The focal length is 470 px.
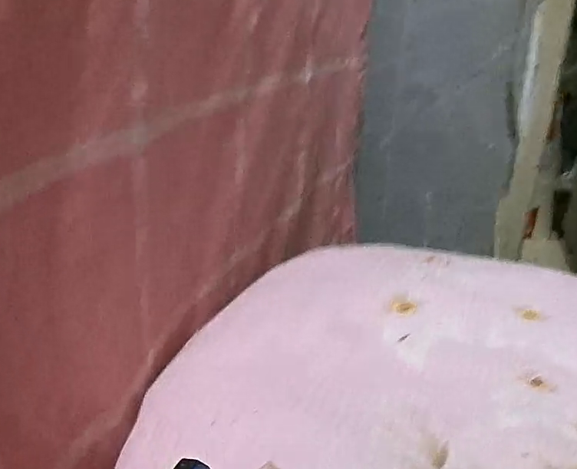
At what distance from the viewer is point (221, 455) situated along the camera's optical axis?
0.149 metres

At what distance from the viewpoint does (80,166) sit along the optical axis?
150 mm

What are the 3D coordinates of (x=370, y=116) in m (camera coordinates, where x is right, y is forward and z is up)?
(0.101, 0.601, 0.157)

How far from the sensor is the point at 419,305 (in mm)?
219

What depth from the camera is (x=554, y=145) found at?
133.9 centimetres

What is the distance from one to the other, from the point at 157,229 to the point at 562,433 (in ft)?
0.632

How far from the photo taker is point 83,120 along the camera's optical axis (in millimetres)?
147

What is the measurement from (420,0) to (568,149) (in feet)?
3.626

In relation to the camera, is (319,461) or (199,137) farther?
(199,137)

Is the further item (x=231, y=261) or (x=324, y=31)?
(x=324, y=31)

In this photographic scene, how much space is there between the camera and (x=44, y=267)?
0.141 metres

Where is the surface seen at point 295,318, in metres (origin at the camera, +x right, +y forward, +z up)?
(0.003, 0.222, -0.040)

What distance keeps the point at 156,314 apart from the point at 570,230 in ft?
4.684

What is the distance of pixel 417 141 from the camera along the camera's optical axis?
59.6cm

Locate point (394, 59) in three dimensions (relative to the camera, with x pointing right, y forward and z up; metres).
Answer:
(0.121, 0.562, 0.226)

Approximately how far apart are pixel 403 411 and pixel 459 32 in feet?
1.670

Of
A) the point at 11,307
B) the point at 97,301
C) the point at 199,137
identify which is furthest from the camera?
the point at 199,137

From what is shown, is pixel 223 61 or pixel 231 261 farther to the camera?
pixel 231 261

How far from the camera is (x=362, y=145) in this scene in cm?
62.0

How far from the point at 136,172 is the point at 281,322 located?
0.320 ft

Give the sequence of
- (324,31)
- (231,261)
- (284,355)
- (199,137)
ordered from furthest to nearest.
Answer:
1. (324,31)
2. (231,261)
3. (199,137)
4. (284,355)

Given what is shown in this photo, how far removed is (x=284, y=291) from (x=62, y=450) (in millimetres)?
138

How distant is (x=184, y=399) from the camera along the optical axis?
7.13 inches
